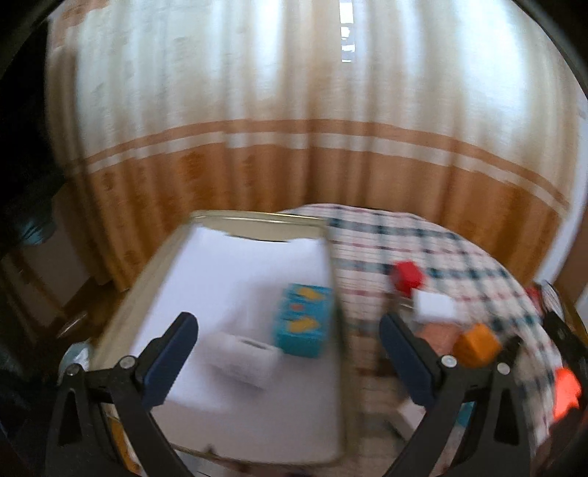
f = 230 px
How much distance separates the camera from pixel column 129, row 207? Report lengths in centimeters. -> Roughly 67.5 centimeters.
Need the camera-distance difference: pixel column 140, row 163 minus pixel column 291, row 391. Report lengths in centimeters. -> Roughly 37.3 centimeters.
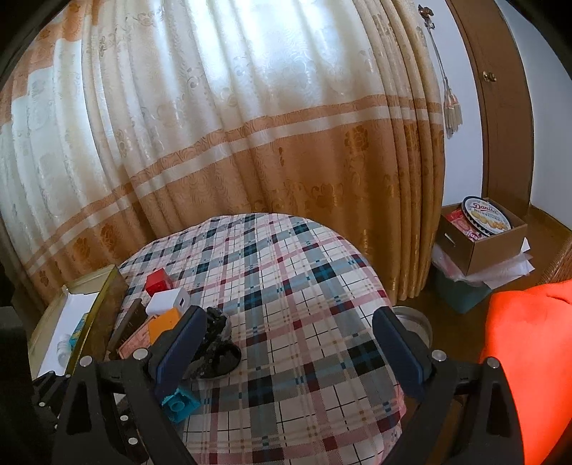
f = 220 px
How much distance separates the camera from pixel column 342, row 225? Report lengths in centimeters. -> Roughly 65.2 centimeters.
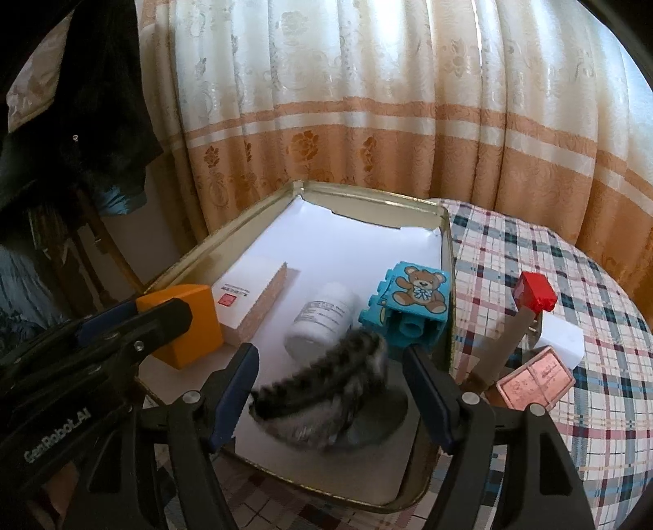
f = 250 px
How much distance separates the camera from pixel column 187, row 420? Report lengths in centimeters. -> Roughly 5.9 centimeters.
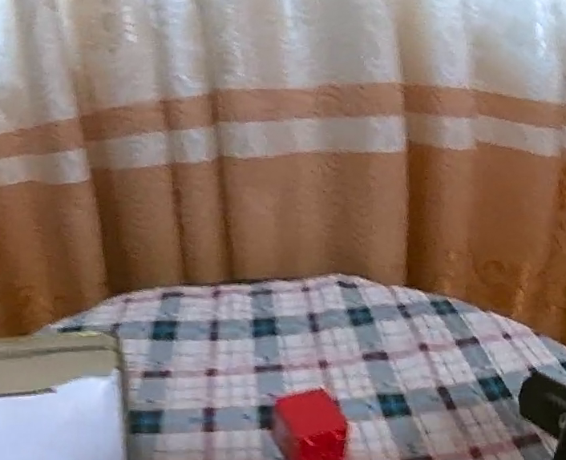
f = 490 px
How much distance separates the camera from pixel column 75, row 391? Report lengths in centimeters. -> Roughly 29.1 centimeters.
